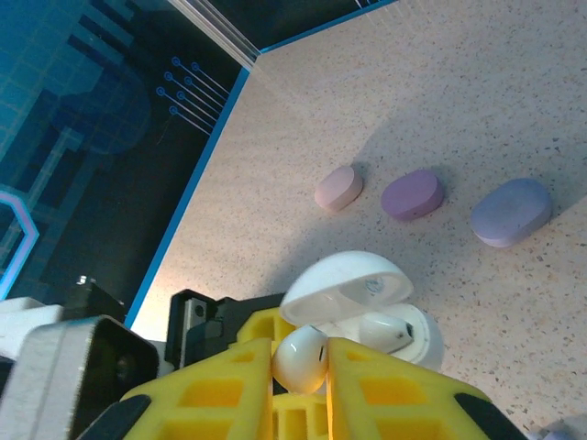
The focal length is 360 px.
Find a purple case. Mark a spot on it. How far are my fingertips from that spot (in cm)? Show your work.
Where the fingertips would meet: pixel (300, 357), depth ≈ 9.3 cm
Purple case: pixel (516, 210), depth ≈ 27.2 cm
Ahead = object depth - fingertip depth = 27.2 - 9.3 = 17.9 cm
Right of the fingertips ≈ 16.8 cm
Down from the fingertips ≈ -4.5 cm
Distance = √(ahead² + right² + down²) = √(17.9² + 16.8² + (-4.5)²) = 25.0 cm
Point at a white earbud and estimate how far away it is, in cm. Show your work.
Location: (298, 362)
Edge pixels: (299, 328), (299, 393)
Size in pixels = 393 - 328 = 65 px
Actual size ≈ 1.5 cm
Distance from the camera = focal length × actual size / size in pixels = 360 × 1.5 / 65 = 8.3 cm
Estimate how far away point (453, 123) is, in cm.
37.4
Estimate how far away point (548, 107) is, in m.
0.31
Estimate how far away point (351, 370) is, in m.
0.07
